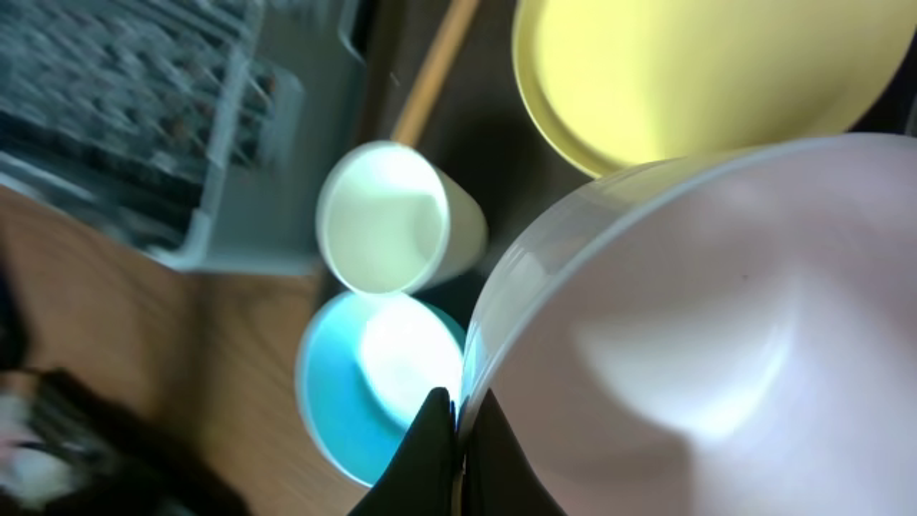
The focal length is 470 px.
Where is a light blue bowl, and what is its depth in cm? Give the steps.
Location: (358, 436)
Edges: (337, 297), (359, 482)
Apparent size = √((359 - 337)² + (482 - 297)²) = 186 px
Physical size ≈ 11.3 cm
Depth = focal length · physical size / apparent size = 470 · 11.3 / 186 = 28.6 cm
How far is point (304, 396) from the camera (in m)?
0.298
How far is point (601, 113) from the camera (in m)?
0.274
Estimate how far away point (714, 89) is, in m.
0.250
